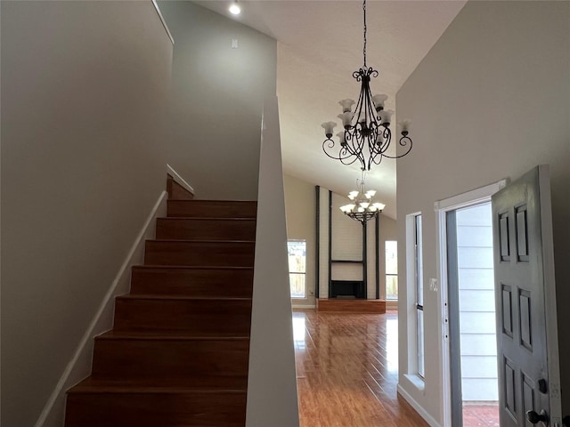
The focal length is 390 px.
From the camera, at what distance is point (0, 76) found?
4.26 feet

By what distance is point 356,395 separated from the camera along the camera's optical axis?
14.1 feet

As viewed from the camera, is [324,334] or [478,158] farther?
[324,334]

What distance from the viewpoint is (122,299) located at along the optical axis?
226 cm

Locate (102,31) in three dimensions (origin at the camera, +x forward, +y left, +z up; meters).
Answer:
(2.04, 0.94, 0.94)

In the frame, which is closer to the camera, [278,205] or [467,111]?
[278,205]

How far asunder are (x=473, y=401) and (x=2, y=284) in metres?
4.10

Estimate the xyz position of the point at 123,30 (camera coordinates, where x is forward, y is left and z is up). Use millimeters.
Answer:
(2293, 939, 1063)

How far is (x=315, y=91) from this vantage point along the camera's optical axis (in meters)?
5.26

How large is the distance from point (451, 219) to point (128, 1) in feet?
9.48

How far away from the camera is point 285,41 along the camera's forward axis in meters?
4.79

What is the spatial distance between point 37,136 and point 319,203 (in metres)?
10.1

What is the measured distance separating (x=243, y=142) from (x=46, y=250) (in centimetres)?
352

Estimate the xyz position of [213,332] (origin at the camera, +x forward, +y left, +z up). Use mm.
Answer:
(2203, 400, -664)

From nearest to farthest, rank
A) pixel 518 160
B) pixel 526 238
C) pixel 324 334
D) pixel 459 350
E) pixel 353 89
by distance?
pixel 526 238, pixel 518 160, pixel 459 350, pixel 353 89, pixel 324 334

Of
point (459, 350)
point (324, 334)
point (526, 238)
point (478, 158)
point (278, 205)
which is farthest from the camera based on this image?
point (324, 334)

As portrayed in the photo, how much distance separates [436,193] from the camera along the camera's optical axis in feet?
11.4

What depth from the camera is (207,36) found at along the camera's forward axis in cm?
506

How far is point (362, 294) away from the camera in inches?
439

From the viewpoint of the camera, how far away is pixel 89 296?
2002 mm

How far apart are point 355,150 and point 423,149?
0.80 metres

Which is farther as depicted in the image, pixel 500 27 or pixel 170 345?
pixel 500 27

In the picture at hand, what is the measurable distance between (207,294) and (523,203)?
1.81 metres
